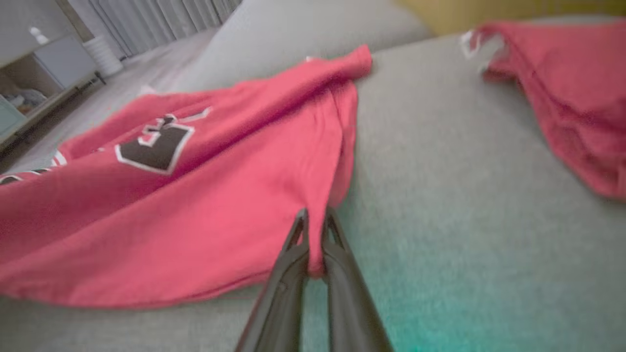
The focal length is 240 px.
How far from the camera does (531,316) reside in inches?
3.52

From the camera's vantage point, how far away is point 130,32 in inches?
114.31

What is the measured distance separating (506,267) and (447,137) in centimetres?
8.8

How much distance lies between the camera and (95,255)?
135 mm

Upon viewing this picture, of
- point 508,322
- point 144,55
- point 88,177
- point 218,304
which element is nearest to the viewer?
point 508,322

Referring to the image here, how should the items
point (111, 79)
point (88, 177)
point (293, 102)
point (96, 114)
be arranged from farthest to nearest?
point (111, 79), point (96, 114), point (293, 102), point (88, 177)

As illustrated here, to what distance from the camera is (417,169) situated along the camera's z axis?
14.3 centimetres

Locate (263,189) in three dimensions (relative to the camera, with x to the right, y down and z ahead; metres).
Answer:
(-0.030, -0.004, 0.146)

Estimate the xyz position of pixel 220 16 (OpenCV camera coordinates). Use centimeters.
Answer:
(-113.8, -220.7, 290.7)

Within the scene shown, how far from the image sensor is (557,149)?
128mm

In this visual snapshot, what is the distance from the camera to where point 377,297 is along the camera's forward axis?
0.106 metres

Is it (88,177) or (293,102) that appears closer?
(88,177)

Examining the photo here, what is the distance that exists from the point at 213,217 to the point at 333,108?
0.120m

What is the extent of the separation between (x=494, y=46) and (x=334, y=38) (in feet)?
1.173

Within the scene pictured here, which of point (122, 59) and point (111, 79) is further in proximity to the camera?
point (122, 59)

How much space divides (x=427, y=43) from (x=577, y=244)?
0.276 meters

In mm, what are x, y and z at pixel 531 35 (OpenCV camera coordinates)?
(131, -96, 137)

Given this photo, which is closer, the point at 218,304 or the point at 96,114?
the point at 218,304

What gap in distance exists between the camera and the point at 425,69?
0.226 meters

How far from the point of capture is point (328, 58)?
1.461 feet

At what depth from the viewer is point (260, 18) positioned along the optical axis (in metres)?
0.645

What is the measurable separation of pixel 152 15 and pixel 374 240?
157.86 inches

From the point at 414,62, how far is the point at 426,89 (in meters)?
0.064
